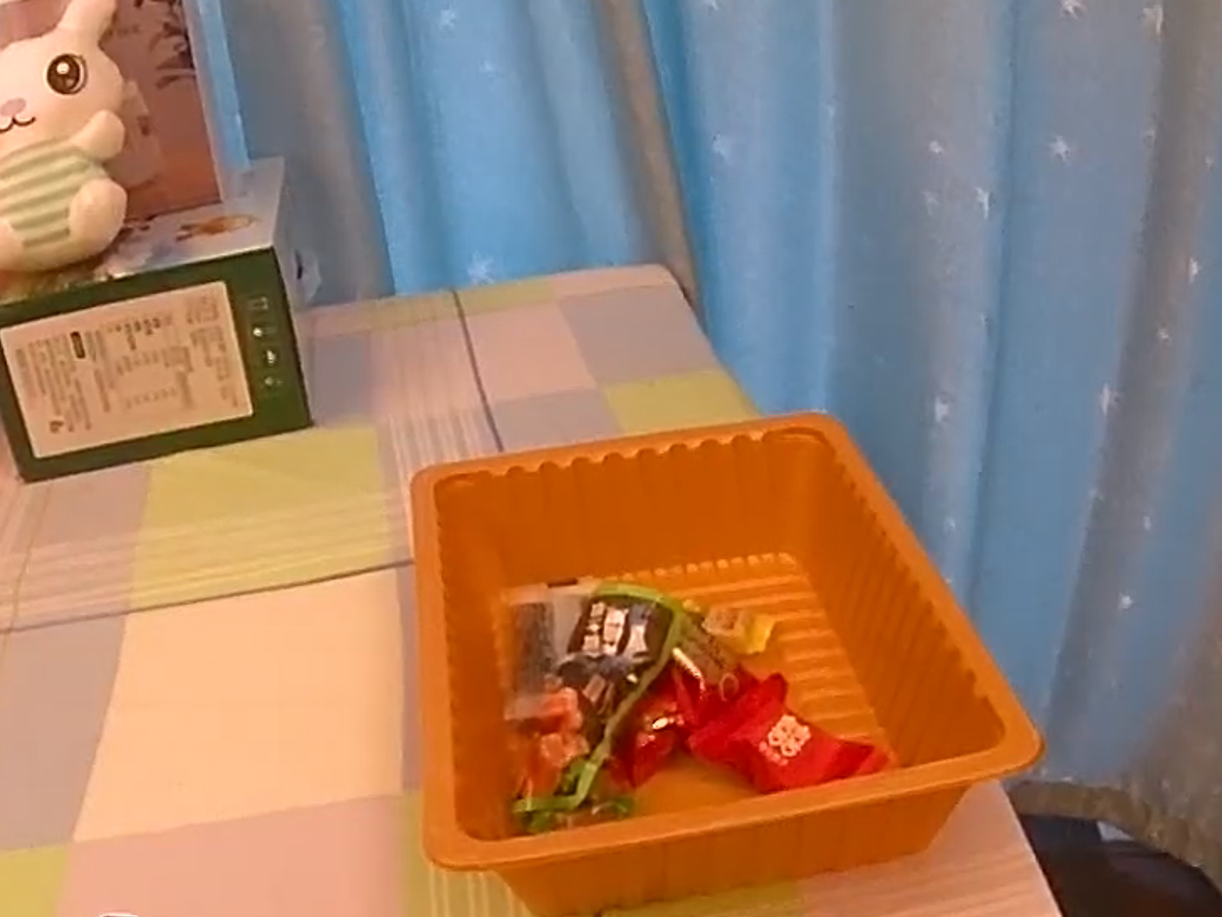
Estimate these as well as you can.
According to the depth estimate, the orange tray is 61.4 cm from the camera.
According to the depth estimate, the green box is 75.9 cm from the camera.
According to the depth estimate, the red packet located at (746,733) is 48.3 cm from the camera.
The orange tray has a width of 21.3 cm.
